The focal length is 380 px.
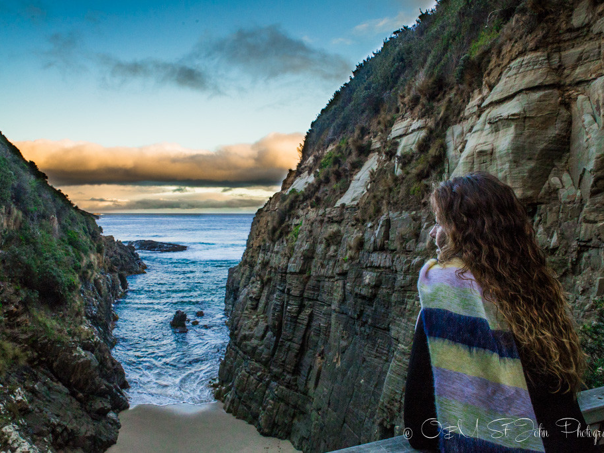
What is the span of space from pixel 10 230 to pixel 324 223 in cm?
1313

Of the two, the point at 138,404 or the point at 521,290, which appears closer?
the point at 521,290

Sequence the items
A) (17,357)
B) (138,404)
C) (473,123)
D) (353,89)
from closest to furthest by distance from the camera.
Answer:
1. (473,123)
2. (17,357)
3. (138,404)
4. (353,89)

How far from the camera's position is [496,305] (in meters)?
1.70

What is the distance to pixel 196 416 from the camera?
14.4 meters

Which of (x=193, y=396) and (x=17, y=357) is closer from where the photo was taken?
(x=17, y=357)

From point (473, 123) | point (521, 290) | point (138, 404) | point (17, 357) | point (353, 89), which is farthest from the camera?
point (353, 89)

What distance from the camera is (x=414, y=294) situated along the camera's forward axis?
8930 millimetres

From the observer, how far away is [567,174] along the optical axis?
7.15m

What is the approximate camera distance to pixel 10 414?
31.7 ft

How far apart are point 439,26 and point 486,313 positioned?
1671 centimetres

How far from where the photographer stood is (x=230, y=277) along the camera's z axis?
29.7m

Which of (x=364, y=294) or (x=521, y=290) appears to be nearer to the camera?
(x=521, y=290)

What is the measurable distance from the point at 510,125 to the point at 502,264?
23.6ft

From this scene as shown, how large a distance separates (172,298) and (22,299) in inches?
764

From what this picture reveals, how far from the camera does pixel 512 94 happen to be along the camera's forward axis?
8.06 m

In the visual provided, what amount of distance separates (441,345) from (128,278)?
43.8 meters

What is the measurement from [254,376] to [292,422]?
8.25 ft

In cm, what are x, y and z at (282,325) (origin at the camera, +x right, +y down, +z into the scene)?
(-76, 374, 1430)

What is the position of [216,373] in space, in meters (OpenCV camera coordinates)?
(-4.20, 7.21, 18.39)

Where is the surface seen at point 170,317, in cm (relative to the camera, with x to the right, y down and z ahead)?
(-944, 650, 2673)

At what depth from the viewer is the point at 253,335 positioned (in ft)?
50.4

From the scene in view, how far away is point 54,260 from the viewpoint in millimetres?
16583
